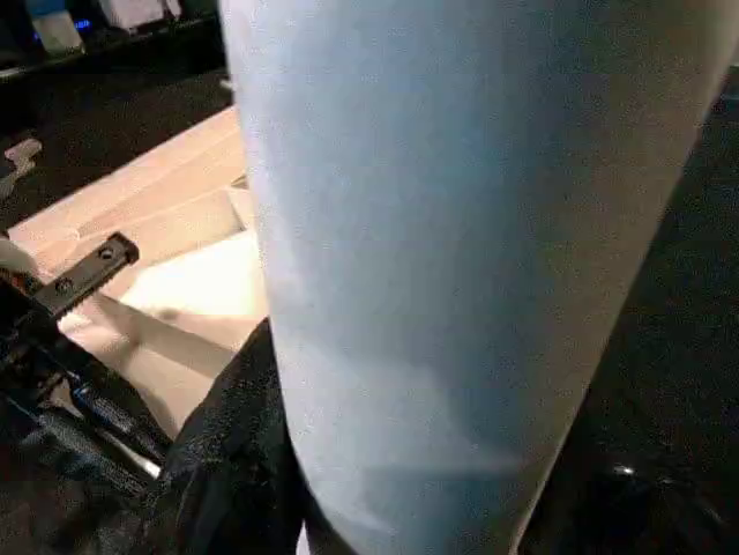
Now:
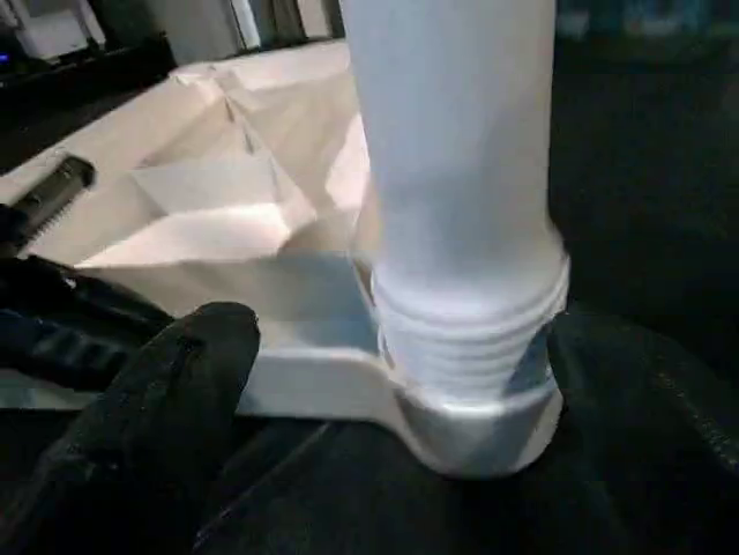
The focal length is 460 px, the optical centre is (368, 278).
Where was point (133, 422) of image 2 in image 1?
on the gripper
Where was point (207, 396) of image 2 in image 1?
on the gripper
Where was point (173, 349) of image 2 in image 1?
on the gripper
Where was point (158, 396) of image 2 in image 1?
on the gripper
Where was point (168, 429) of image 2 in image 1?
on the gripper
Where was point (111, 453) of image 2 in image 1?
on the gripper
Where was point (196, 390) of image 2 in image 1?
on the gripper
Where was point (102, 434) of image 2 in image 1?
on the gripper
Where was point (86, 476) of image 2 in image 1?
on the gripper
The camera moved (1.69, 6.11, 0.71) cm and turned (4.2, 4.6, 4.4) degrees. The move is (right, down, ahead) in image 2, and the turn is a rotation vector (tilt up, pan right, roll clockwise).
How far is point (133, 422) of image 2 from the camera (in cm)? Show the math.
In image 1: it moves with the camera, so can't triangulate
Depth by eye ~ 6.2 cm
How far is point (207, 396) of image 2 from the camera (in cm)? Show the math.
In image 1: it moves with the camera, so can't triangulate
Depth by eye ~ 7.7 cm
